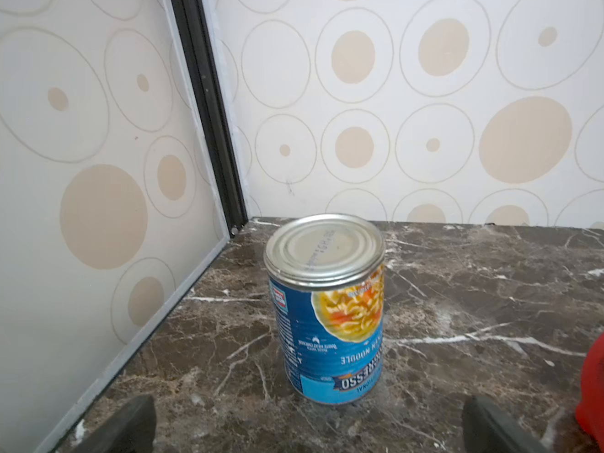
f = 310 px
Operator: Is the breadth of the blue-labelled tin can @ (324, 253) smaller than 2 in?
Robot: no
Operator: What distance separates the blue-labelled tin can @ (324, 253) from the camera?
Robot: 20.7 cm
